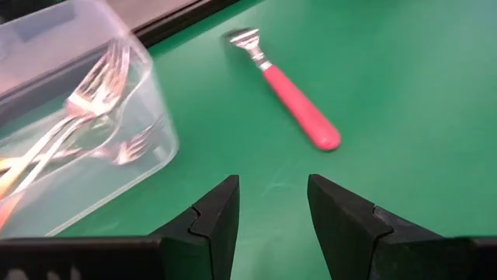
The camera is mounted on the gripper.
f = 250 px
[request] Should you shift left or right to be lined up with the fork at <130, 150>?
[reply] left
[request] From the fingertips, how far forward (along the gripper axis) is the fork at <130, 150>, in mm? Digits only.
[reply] 59
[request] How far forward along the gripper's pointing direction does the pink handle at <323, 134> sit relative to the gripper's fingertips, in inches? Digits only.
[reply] 3.6
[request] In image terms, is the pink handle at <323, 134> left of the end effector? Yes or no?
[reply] No.
